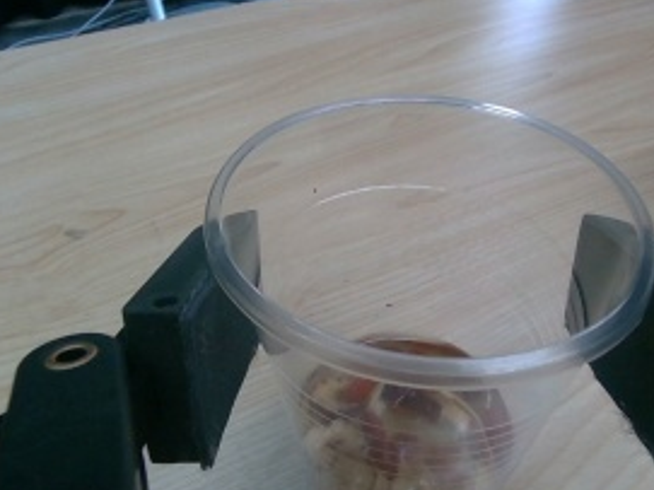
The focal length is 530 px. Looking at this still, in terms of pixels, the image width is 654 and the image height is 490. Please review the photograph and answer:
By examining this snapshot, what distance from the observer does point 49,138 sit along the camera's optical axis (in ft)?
0.91

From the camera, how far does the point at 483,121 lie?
117mm

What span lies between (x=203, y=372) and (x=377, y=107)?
69mm

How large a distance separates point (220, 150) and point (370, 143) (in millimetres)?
157

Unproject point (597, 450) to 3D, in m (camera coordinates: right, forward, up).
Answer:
(0.080, 0.150, -0.061)

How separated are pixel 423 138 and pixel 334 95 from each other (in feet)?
0.60

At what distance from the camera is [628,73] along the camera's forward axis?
29.7 cm

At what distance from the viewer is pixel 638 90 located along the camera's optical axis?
0.932 ft

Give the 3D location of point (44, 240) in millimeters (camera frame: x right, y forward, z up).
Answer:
(-117, 227, 2)

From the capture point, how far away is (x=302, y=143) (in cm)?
11.1

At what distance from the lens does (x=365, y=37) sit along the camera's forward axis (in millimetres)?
344

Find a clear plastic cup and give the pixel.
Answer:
[425,307]

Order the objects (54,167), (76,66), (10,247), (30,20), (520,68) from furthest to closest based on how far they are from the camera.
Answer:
(30,20), (76,66), (520,68), (54,167), (10,247)

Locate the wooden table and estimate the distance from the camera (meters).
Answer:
(39, 136), 0.281 meters

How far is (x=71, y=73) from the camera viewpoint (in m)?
0.33

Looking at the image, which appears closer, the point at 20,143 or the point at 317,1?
the point at 20,143

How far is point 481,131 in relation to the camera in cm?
11.8

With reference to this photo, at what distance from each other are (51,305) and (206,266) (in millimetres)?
145

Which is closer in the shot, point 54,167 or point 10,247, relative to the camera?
point 10,247
